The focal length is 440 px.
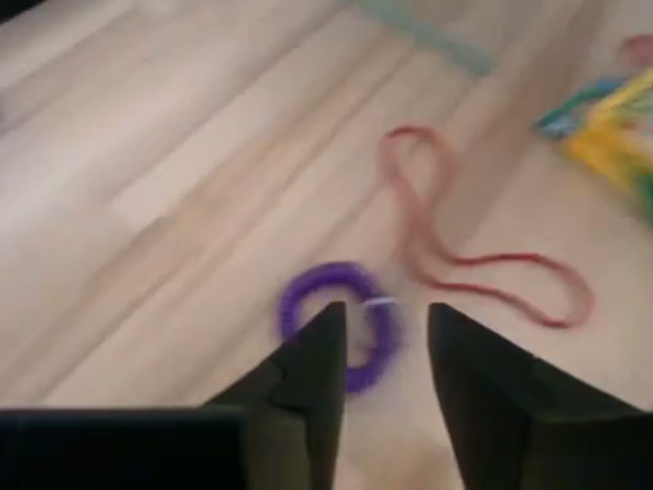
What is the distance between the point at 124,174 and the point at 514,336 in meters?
0.191

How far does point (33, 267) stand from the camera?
188 millimetres

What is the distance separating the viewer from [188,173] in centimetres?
21.3

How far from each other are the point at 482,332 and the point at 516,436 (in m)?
0.025

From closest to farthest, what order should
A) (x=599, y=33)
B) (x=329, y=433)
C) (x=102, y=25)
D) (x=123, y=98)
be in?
(x=329, y=433)
(x=123, y=98)
(x=102, y=25)
(x=599, y=33)

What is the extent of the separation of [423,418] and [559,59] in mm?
234

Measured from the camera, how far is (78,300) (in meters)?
0.183

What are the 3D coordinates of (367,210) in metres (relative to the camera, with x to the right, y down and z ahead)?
(0.020, -0.016, 0.209)

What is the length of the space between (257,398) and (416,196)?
0.547 ft

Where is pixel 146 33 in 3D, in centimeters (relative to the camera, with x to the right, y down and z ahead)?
(-10.2, -12.0, 25.5)

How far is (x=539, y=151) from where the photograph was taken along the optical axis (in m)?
0.231

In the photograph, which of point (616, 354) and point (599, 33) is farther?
point (599, 33)

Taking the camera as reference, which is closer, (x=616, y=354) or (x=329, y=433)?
(x=329, y=433)

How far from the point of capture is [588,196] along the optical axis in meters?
0.220

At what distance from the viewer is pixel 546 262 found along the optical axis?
201mm

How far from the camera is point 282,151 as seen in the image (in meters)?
0.222

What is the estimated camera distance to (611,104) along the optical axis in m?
0.215
